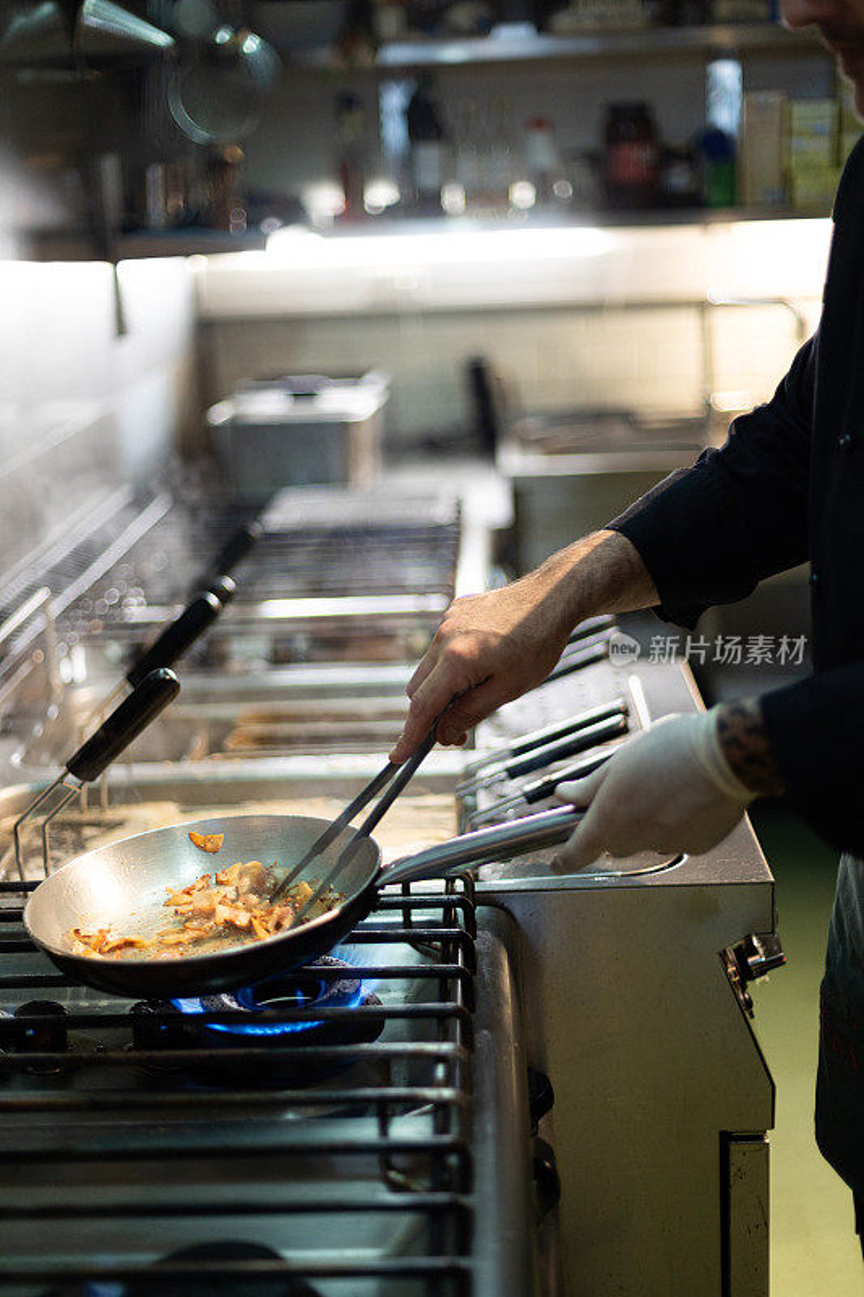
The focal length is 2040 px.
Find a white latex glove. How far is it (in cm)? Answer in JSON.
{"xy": [657, 795], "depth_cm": 153.2}
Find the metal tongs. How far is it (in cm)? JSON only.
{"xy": [365, 827], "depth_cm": 170.3}
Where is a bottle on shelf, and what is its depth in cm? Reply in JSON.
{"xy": [427, 149], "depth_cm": 417.0}
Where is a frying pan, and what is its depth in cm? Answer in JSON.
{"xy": [248, 837], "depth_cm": 180.0}
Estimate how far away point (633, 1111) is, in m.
1.837
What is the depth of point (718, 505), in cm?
194.2
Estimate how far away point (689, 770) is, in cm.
152.1
